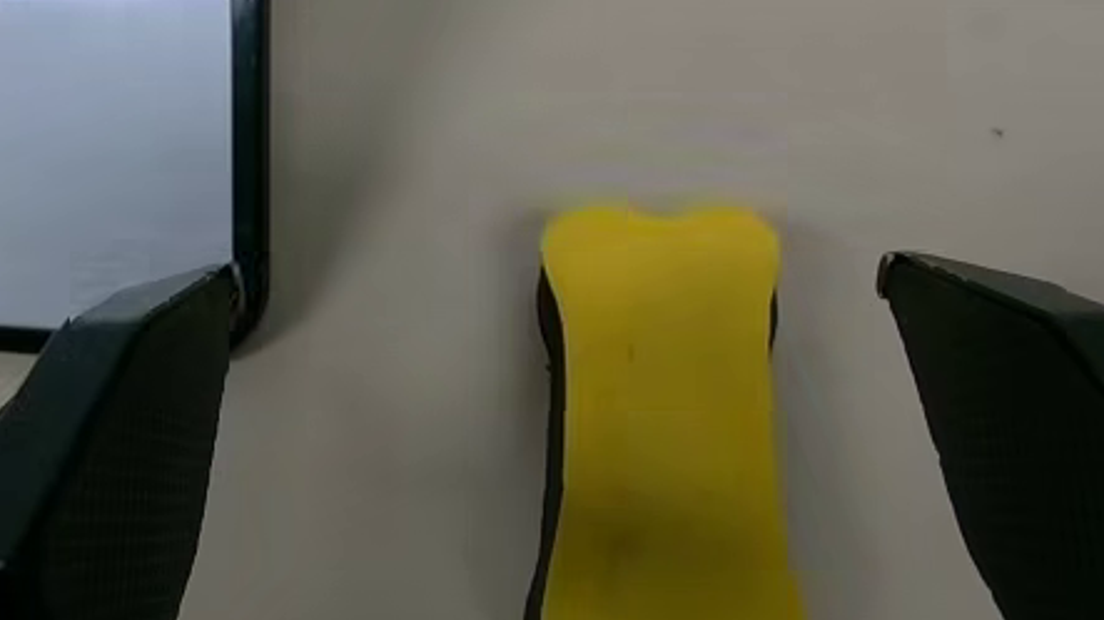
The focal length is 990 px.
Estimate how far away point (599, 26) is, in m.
0.17
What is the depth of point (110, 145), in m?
0.14
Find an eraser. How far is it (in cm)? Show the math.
Position in the image: (661, 454)
Endpoints: (549, 461), (781, 461)
Apparent size = 781 - 549 = 232 px
Real size ≈ 3.2 cm
Distance = focal length * real size / apparent size = 990 * 3.2 / 232 = 13.7 cm
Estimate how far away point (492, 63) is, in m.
0.17
